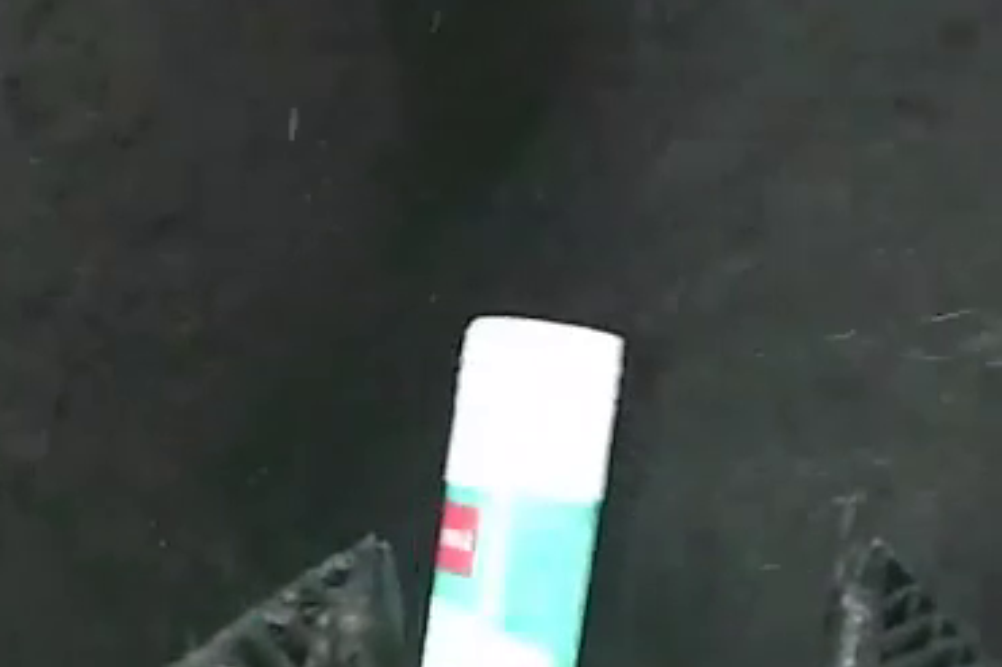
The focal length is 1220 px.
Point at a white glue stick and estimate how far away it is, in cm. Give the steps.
Location: (498, 660)
Edge pixels: (425, 640), (577, 662)
Span in pixels = sqrt((577 - 425)^2 + (662 - 640)^2) = 154 px
Real span ≈ 2.0 cm
Distance = focal length * real span / span in pixels = 1220 * 2.0 / 154 = 15.8 cm
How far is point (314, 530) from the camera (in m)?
0.174
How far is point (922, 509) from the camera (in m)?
0.176
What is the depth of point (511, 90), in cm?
17.7
